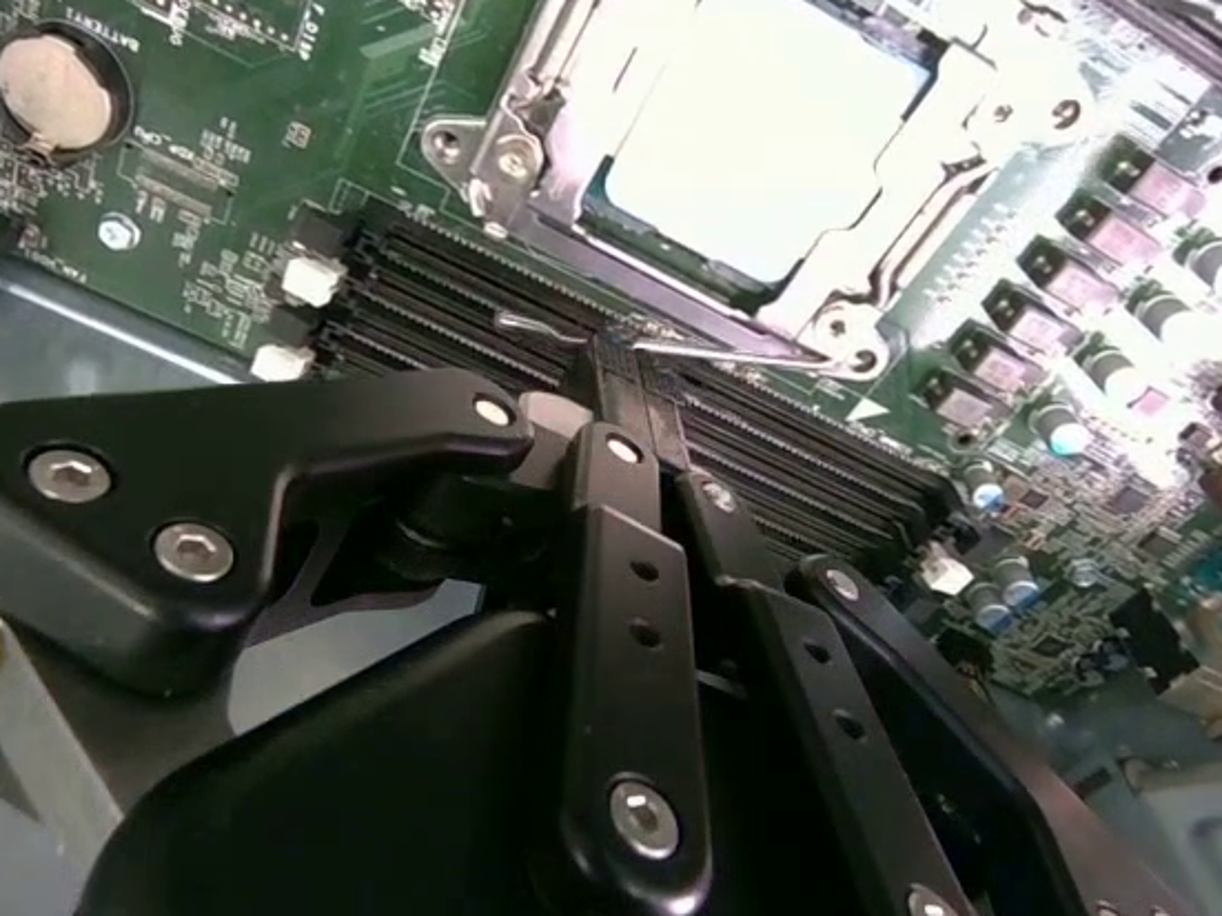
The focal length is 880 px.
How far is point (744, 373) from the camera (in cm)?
18.5
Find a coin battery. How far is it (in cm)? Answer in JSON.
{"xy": [54, 89], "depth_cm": 15.4}
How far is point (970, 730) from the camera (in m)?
0.097
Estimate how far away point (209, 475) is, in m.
0.080
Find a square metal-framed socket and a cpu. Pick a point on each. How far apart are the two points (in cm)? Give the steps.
Square metal-framed socket: at (511, 134), depth ≈ 15.5 cm
Cpu: at (775, 109), depth ≈ 14.8 cm
Gap across the image ≈ 4.5 cm
Depth gap = 15.5 - 14.8 = 0.7 cm
Total distance = √(gap across the image² + depth gap²) = √(4.5² + 0.7²) = 4.6 cm
